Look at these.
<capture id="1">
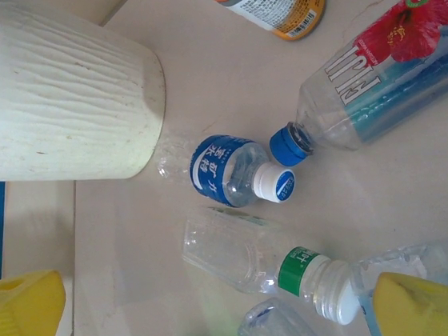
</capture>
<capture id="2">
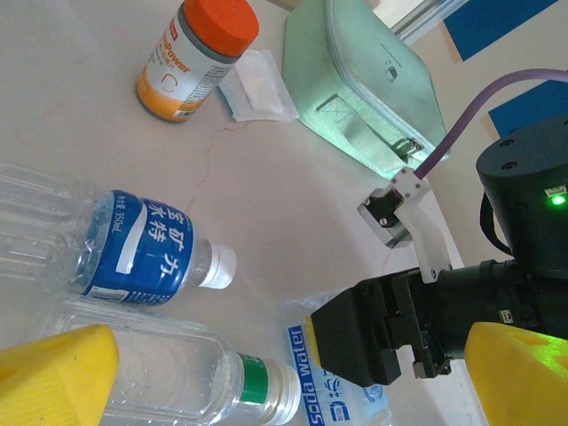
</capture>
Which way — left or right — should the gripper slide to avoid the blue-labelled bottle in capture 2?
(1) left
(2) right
2
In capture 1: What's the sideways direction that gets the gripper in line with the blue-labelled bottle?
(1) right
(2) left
1
